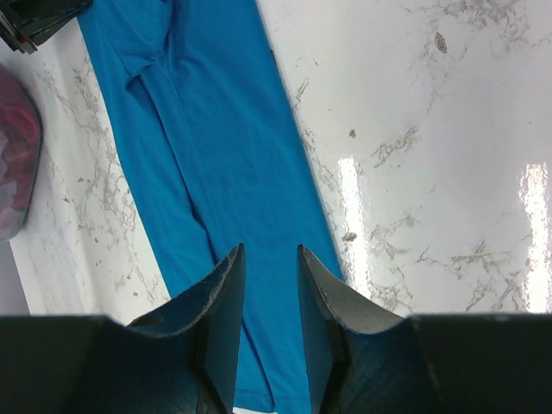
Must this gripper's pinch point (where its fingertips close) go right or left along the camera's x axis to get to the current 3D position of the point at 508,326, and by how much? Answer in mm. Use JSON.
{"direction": "right", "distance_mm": 25}

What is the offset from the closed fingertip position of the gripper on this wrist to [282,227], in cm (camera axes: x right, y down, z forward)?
(0.9, -0.3, 15.8)

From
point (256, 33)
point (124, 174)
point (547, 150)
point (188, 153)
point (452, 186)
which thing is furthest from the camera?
point (124, 174)

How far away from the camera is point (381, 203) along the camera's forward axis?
0.842ft

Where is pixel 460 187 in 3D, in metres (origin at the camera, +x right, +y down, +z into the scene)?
(0.125, -0.014, 0.225)

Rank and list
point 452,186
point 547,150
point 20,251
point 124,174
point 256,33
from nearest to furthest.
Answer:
point 547,150 → point 452,186 → point 256,33 → point 124,174 → point 20,251

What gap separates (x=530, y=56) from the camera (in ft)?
0.629

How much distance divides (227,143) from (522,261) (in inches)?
9.79

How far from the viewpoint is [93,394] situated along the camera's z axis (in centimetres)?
3.4

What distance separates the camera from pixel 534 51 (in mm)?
190

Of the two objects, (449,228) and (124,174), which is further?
(124,174)

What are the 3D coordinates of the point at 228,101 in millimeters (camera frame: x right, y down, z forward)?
(-42, -98, 309)

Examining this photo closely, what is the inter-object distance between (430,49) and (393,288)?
0.174m

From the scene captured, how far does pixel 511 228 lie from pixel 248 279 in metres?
0.229

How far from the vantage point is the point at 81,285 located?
56.1 cm

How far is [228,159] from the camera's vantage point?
1.063 ft

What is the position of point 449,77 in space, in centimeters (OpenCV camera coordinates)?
(11.3, -8.4, 21.5)

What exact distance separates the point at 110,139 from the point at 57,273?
32.7 centimetres

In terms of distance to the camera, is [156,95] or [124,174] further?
[124,174]

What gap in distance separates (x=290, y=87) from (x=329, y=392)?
0.249 metres

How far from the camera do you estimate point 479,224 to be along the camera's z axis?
0.224 metres

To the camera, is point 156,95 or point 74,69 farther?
point 74,69

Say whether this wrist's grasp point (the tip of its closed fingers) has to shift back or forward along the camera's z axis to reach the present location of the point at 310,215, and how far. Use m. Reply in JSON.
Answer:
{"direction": "forward", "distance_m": 0.140}

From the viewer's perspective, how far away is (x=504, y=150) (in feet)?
0.681

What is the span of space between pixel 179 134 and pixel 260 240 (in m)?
0.139

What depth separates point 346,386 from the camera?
0.197 feet

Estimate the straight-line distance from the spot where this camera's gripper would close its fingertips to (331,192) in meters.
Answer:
0.141
